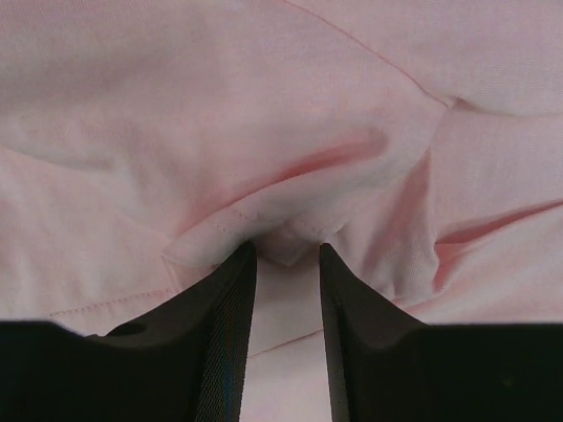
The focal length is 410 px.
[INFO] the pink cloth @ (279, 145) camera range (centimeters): 13.3
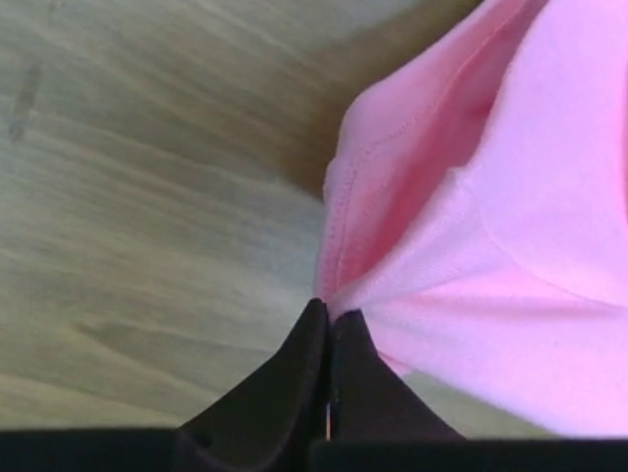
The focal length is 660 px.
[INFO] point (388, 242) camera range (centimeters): 20.6
